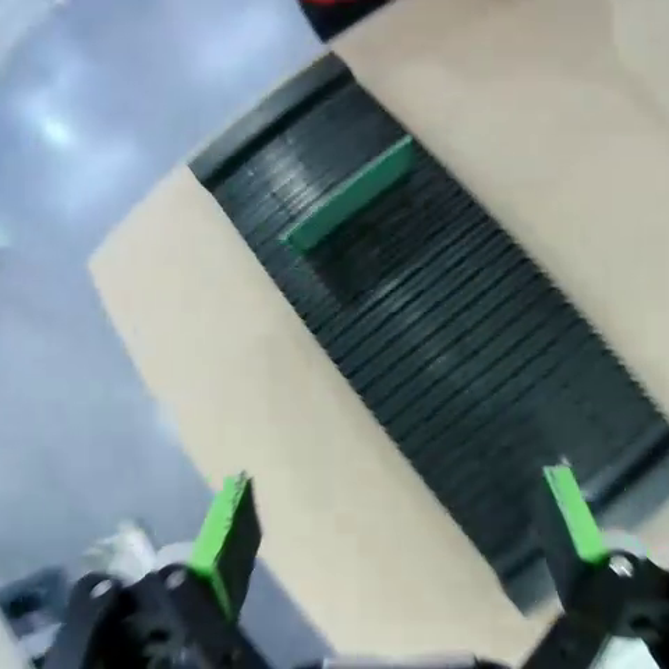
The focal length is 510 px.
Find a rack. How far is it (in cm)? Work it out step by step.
Position in the image: (485, 378)
Endpoints: (348, 382), (513, 243)
Size in the image = sqrt((513 - 348)^2 + (382 - 243)^2) = 216 px
Real size ≈ 17.1 cm
Depth = focal length * real size / size in the image = 510 * 17.1 / 216 = 40.4 cm
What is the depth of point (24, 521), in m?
1.439
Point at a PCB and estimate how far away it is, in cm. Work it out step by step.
Position in the image: (349, 193)
Endpoints: (289, 244), (413, 147)
Size in the image = sqrt((413 - 289)^2 + (244 - 147)^2) = 157 px
Real size ≈ 12.3 cm
Depth = focal length * real size / size in the image = 510 * 12.3 / 157 = 40.0 cm
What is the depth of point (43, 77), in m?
1.781
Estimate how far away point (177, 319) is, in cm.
44.7
